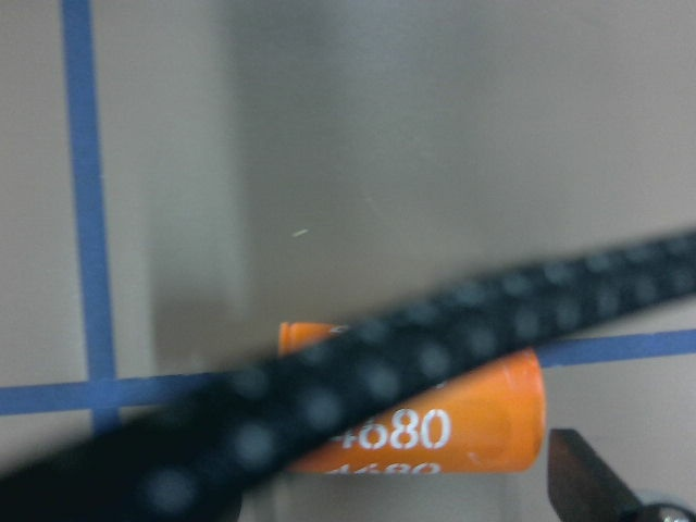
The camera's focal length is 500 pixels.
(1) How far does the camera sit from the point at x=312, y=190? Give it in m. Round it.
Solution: The point at x=312, y=190 sits about 0.18m away.
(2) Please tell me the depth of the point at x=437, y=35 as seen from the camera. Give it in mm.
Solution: Maybe 188mm.
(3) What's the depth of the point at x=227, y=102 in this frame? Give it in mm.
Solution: Maybe 179mm.
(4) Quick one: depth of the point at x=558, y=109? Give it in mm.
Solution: About 194mm.
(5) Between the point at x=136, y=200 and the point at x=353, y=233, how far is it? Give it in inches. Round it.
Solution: The distance is about 3in.
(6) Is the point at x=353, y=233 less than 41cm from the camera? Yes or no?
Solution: yes
